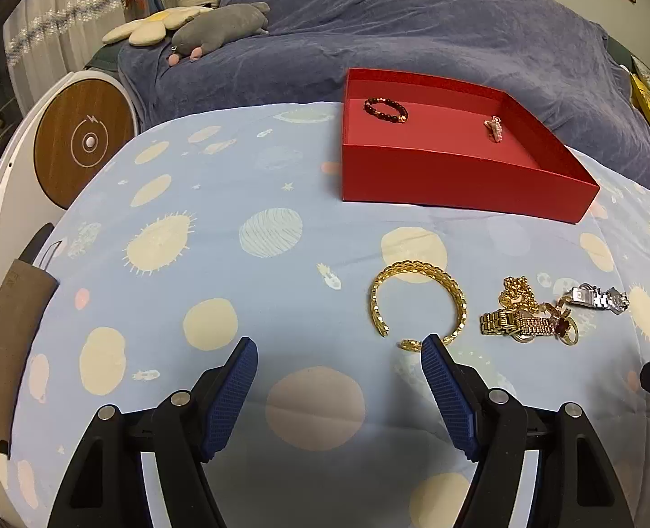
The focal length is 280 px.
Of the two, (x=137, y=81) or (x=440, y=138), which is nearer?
(x=440, y=138)

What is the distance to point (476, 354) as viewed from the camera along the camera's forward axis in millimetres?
136

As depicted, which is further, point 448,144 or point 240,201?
point 448,144

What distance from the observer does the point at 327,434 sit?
0.385 feet

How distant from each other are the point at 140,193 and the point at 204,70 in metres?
0.75

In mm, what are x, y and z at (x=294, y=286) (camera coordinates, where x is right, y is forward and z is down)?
(-18, 170, 14)

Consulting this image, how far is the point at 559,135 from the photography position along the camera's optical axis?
58.4 centimetres

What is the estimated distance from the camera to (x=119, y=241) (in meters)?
0.21

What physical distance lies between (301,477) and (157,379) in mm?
98

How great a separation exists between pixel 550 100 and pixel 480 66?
253 mm

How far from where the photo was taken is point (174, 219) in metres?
0.21

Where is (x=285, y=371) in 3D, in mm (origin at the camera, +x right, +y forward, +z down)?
(-21, 138, 56)

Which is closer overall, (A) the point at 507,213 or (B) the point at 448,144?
(A) the point at 507,213

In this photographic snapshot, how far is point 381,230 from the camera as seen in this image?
19.4cm

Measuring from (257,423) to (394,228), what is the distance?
5.99 inches

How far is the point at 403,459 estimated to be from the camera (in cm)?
10.6

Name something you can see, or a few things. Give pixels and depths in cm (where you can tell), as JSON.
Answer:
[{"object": "red tray", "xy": [450, 181], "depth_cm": 18.5}, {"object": "small pink chain", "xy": [494, 128]}, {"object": "blue-grey throw", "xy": [429, 34]}, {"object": "dark bead bracelet", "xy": [385, 108]}, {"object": "silver watch", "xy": [598, 297]}, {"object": "brown card", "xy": [9, 350]}]

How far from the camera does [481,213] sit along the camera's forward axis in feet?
0.66
